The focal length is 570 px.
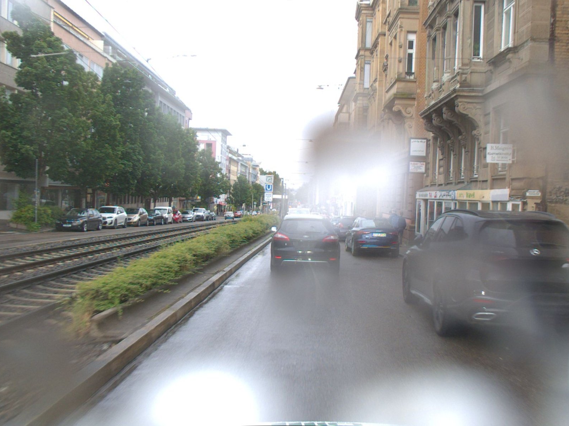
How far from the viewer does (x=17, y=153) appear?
114ft

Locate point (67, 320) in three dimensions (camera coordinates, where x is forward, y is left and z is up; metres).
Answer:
(6.80, 2.56, -1.21)

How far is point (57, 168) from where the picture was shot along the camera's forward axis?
138 feet

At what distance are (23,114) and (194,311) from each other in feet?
101

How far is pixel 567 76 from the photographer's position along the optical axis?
15.2 metres

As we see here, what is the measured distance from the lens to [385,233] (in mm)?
21171

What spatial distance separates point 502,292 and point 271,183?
48.7 metres

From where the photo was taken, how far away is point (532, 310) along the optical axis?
6.20 meters

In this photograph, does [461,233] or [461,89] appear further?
[461,89]

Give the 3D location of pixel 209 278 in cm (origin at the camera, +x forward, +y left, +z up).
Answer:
(1092, 142, -119)

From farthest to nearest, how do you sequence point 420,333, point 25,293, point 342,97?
point 342,97
point 25,293
point 420,333

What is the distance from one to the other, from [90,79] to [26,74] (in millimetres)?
8070

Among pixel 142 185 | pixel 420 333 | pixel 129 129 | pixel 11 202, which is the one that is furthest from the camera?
pixel 142 185

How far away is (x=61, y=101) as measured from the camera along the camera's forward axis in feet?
118

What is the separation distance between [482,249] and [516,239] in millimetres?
583

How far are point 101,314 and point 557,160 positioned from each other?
42.7 ft

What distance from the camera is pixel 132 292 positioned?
7.56 meters

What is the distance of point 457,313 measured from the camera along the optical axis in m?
7.07

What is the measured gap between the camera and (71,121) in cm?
3583

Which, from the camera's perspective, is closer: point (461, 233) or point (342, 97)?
point (461, 233)

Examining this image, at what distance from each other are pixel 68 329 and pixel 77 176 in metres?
40.2

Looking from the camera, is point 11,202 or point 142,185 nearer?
point 11,202

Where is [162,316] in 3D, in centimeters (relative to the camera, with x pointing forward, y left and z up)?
(714, 151, -123)
